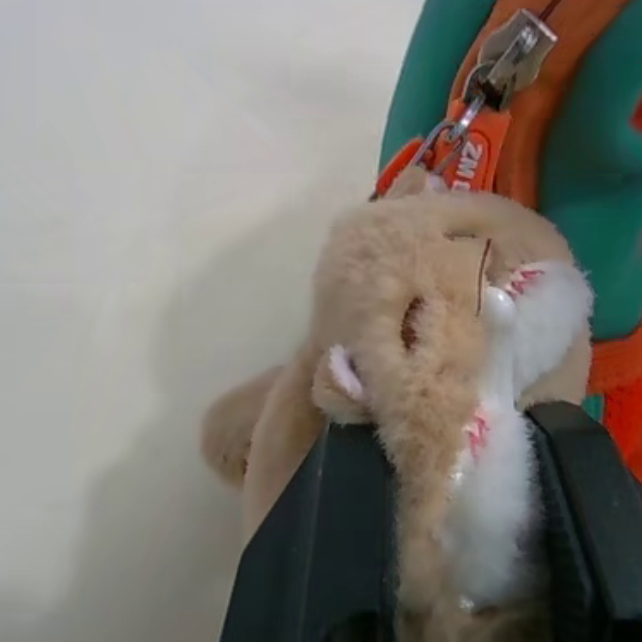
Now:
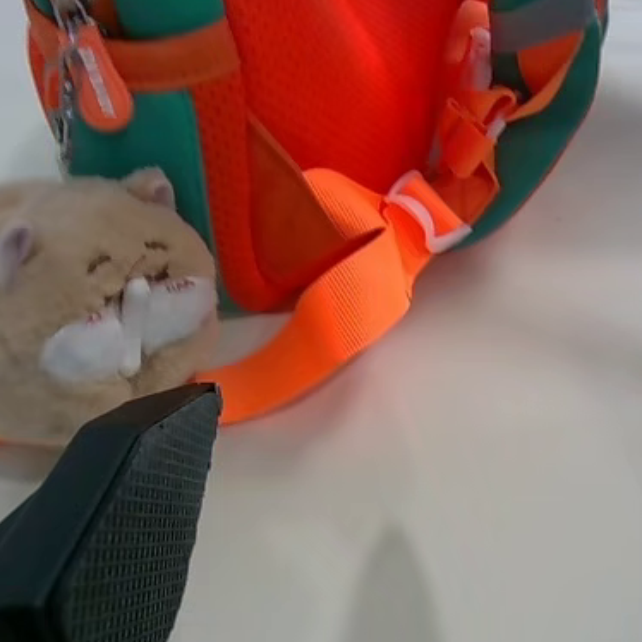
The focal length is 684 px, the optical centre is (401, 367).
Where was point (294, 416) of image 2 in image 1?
out of view
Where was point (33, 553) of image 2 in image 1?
on the gripper
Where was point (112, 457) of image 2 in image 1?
on the gripper
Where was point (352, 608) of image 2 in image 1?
out of view
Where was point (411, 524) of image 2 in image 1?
out of view
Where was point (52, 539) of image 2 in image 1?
on the gripper
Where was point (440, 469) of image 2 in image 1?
out of view
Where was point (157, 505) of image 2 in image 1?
on the gripper
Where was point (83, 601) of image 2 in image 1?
on the gripper
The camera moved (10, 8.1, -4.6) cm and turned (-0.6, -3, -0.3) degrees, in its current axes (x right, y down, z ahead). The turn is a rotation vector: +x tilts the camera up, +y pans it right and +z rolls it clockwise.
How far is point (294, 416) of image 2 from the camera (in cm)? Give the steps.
In image 1: out of view, so can't triangulate
Estimated depth ≈ 23.9 cm
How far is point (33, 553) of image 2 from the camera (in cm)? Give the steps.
In image 1: it moves with the camera, so can't triangulate
Estimated depth ≈ 6.0 cm
